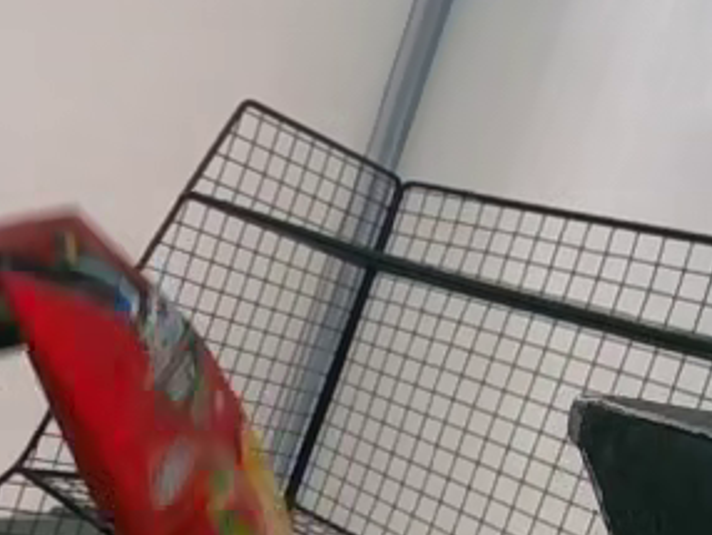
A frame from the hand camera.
Distance of the spot at (608,511) from the lens? Round it. Reply in plain English. The estimated depth of the spot at (608,511) from the camera is 11 centimeters.
Find the depth of the spot at (404,48). Round it. Reply in plain English. The spot at (404,48) lies at roughly 94 centimeters from the camera.
How far from the camera would you say the spot at (578,441) is? Round it. Reply in plain English. Looking through the camera, the spot at (578,441) is about 11 centimeters away.
Say the depth of the spot at (394,63). Round it. Reply in plain English. The camera is separated from the spot at (394,63) by 95 centimeters.
Measure the spot at (608,511) to the spot at (394,63), straight line. Round it. Reply in plain English. Going straight from the spot at (608,511) to the spot at (394,63) covers 87 centimeters.
